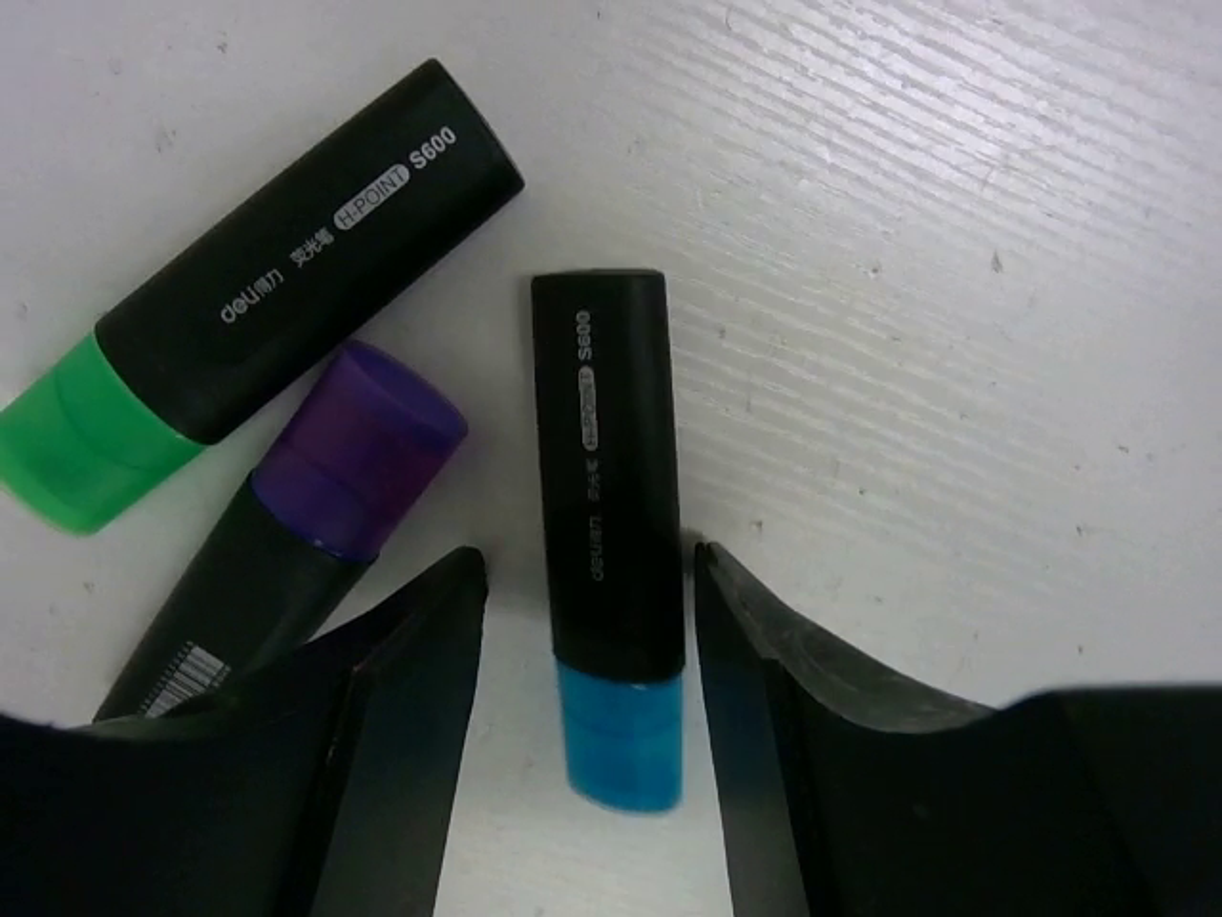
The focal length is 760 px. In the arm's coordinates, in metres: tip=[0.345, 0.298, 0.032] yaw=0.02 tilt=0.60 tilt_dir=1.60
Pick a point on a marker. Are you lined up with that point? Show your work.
Marker: at (176, 367)
Where the gripper would land, going straight down: (588, 561)
Offset right in the picture ≈ -0.066 m
Offset up in the picture ≈ 0.042 m
Picture right, in the arm's axes = (cos(yaw), sin(yaw)) = (cos(0.02), sin(0.02)) = (1.000, 0.020)
Picture up, in the arm's axes = (-sin(yaw), cos(yaw)) = (-0.020, 1.000)
Move = offset right * picture right + offset up * picture up = -0.066 * (1.000, 0.020) + 0.042 * (-0.020, 1.000) = (-0.067, 0.041) m
Goal = tip + move = (0.345, 0.298) + (-0.067, 0.041) = (0.278, 0.339) m
Distance to move = sqrt((-0.067)^2 + 0.041^2) = 0.079 m
Lined up (within 0.02 m)? 0.079 >= 0.02, so no
